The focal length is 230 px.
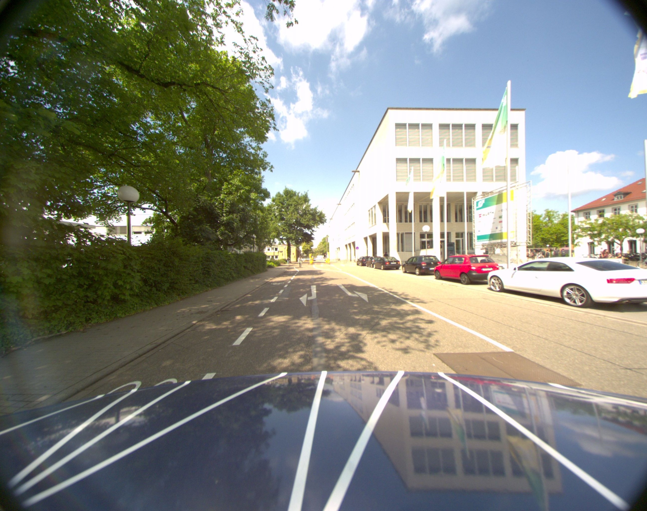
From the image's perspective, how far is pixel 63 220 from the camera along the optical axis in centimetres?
523

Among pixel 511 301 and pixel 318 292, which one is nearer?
pixel 511 301

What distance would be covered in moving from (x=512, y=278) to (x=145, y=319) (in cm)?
1223

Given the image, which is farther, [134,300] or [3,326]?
[134,300]

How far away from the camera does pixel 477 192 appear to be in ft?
91.6

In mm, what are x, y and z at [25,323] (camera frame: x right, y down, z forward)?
(-5462, 1191, 4143)

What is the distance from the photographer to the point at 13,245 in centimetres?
422

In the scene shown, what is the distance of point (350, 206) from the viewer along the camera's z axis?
55.6 meters

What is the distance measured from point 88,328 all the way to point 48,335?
82cm

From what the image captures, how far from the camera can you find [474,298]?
336 inches

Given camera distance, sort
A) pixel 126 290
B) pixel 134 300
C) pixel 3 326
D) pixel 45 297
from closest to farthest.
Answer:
pixel 3 326 < pixel 45 297 < pixel 126 290 < pixel 134 300

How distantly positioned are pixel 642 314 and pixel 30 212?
14157 mm

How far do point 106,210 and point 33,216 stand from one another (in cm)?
1144

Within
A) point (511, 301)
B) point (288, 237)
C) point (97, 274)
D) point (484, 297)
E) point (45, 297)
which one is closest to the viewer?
point (45, 297)

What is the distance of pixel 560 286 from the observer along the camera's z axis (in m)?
6.76

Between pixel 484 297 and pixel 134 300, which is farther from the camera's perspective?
pixel 484 297

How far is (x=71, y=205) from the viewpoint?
204 inches

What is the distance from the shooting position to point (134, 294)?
663 centimetres

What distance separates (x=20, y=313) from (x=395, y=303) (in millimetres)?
8654

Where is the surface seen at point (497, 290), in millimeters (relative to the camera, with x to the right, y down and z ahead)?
(6972, 1318, 9150)

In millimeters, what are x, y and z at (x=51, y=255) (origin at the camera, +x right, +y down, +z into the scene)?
(-5500, -47, 4573)

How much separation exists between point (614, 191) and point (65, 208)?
80.5 meters

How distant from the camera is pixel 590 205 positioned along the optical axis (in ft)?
169
